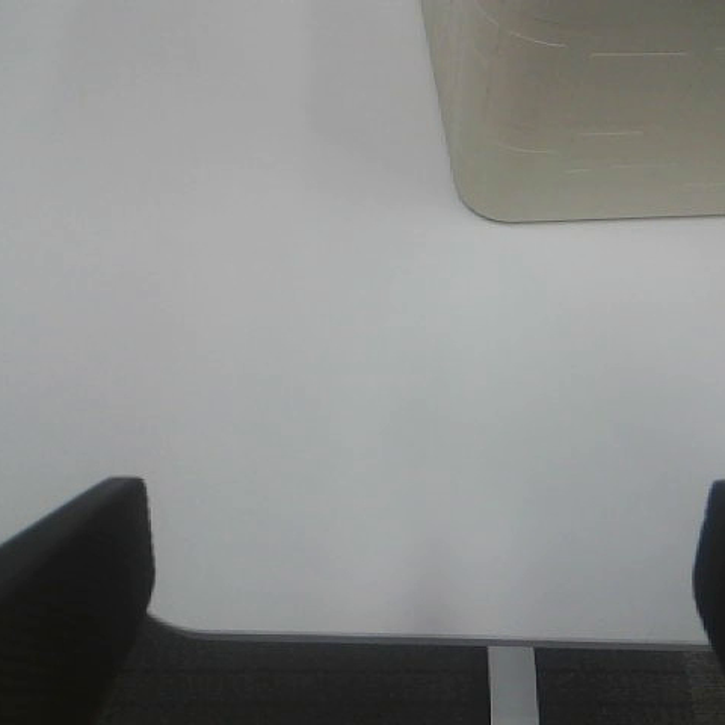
I need to move sideways to line up with the beige bin located at x=623, y=106, and the move is 10 cm right.
Moving straight along its axis, the tool tip reaches the level of the beige bin located at x=623, y=106 after 29 cm.
